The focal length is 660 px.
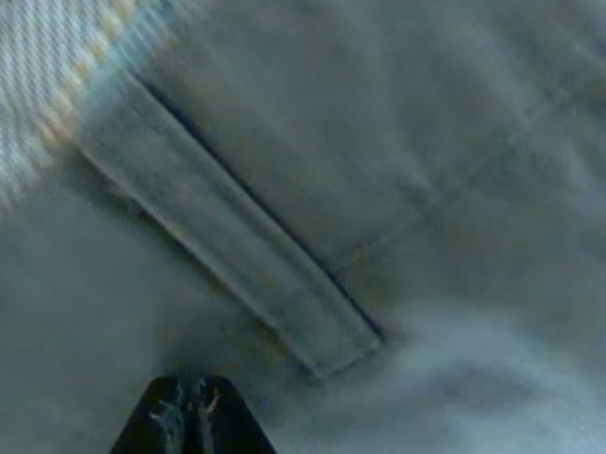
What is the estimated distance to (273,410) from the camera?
0.12 meters

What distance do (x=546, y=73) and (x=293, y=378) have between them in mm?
65

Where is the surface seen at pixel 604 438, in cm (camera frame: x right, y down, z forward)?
(5.4, 3.9, 13.4)

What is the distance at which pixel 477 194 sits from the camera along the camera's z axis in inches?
4.47

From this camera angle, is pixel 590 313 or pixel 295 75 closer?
pixel 295 75

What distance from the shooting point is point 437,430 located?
0.412 feet

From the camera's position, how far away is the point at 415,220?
11.3cm

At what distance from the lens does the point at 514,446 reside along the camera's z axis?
5.12 inches

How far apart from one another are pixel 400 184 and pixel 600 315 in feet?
0.14

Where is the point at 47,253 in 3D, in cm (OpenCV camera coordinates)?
(-4.2, 0.4, 10.3)

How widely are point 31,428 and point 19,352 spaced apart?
15mm

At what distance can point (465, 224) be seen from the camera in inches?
4.51

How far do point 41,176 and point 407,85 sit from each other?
60 millimetres

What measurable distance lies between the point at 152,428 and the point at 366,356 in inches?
2.02

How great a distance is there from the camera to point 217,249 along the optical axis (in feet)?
0.35

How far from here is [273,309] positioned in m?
0.11

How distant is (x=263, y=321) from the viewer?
114 millimetres

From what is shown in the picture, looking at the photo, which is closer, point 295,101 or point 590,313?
point 295,101

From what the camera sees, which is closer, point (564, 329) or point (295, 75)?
point (295, 75)

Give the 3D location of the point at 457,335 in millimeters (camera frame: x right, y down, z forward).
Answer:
(26, 19, 120)

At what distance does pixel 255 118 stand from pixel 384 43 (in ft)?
0.08
